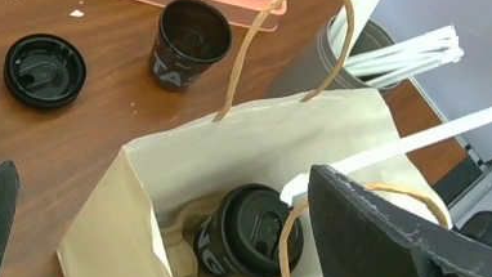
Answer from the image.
If you're looking at the black coffee cup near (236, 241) in the image and want to look at the black lid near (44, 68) next, which way do you shift your gaze, left or right?
Answer:
left
Which way would a fan aimed from the black lid at the black coffee cup push the air, left or right as seen by the camera?
Answer:
right
Reading the image from its top edge downward, does the black lid come after the black coffee cup?
Answer:
no
